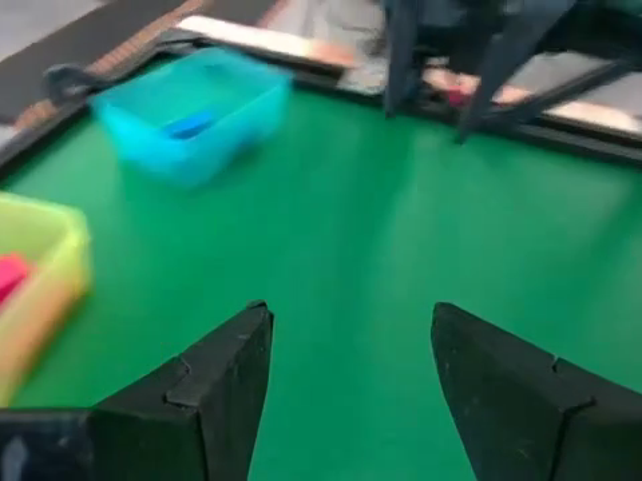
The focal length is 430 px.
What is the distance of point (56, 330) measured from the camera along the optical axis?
319 mm

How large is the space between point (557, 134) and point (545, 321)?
30.6cm

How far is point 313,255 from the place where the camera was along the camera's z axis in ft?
1.32

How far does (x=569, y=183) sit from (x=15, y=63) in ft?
8.43

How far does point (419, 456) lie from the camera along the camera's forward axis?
290mm

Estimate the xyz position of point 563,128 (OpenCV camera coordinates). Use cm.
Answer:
(32.4, -14.9, 58.0)

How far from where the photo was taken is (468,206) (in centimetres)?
47.7

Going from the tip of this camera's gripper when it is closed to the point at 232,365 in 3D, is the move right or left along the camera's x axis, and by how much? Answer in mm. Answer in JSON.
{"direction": "left", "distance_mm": 23}

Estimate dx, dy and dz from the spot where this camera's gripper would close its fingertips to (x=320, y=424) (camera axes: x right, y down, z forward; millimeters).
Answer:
(-9, 107, 188)

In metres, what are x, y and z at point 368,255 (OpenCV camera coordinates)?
(0.045, 0.015, 0.410)

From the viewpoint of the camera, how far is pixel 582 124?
0.58 m

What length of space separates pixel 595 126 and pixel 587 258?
0.24m

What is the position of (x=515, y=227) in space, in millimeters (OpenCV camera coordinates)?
(206, -13, 461)

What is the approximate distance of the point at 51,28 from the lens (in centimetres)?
242.4

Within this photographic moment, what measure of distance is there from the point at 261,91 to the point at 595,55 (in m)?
0.40

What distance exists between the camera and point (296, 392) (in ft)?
1.02

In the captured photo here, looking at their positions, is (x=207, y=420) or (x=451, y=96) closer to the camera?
(x=207, y=420)

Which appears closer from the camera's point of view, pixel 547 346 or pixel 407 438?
pixel 407 438

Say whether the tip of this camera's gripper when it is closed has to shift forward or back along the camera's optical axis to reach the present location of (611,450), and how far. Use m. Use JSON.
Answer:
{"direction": "back", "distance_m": 0.059}

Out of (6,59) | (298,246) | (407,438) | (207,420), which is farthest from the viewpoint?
(6,59)

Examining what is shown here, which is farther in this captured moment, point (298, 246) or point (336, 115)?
point (336, 115)

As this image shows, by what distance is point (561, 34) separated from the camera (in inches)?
7.37

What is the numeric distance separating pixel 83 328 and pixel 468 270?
336mm

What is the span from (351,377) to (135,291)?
7.44 inches

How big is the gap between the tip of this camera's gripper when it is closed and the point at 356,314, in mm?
258

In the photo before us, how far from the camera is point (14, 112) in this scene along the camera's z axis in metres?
1.86

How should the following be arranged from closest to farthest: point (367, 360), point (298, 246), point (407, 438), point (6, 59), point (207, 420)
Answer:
point (207, 420)
point (407, 438)
point (367, 360)
point (298, 246)
point (6, 59)
